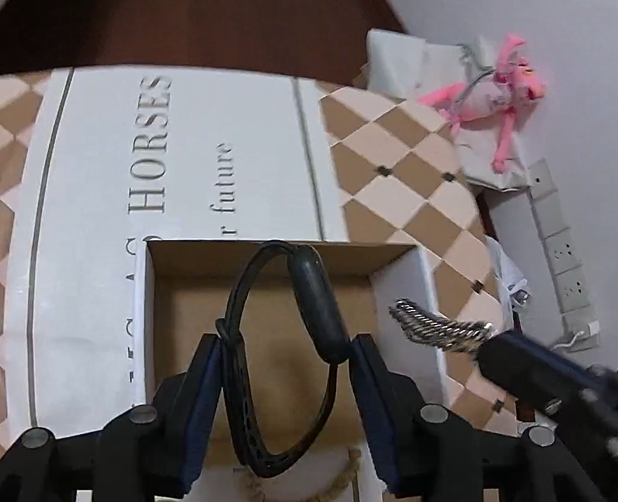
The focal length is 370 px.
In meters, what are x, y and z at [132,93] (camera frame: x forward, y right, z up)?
(0.289, -0.158, 0.144)

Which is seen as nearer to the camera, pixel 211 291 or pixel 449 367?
pixel 211 291

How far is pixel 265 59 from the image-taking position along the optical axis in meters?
0.985

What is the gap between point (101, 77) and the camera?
28.4 cm

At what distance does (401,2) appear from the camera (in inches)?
44.10

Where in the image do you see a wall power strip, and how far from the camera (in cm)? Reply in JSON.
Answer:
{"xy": [566, 253], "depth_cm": 69.6}

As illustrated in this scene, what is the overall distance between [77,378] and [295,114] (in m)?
0.293

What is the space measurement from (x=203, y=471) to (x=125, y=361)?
0.302ft

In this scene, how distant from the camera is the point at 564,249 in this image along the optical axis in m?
0.702

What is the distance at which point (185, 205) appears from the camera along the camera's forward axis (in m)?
0.273

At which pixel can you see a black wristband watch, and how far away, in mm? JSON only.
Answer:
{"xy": [316, 301], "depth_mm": 114}

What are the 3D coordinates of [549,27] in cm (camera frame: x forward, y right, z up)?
(61.7, 57.6, 51.4)

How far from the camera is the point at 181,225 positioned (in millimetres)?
267

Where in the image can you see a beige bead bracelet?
(310, 499)

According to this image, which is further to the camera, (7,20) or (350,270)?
(7,20)

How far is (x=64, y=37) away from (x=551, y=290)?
1471 millimetres

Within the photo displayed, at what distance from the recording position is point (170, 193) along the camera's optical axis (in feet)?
0.893

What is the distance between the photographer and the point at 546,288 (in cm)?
75.5

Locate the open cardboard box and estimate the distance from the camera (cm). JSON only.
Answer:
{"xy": [401, 259], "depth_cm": 26.0}

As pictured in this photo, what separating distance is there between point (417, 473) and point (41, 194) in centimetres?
30.0

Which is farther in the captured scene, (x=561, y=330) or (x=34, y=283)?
(x=561, y=330)
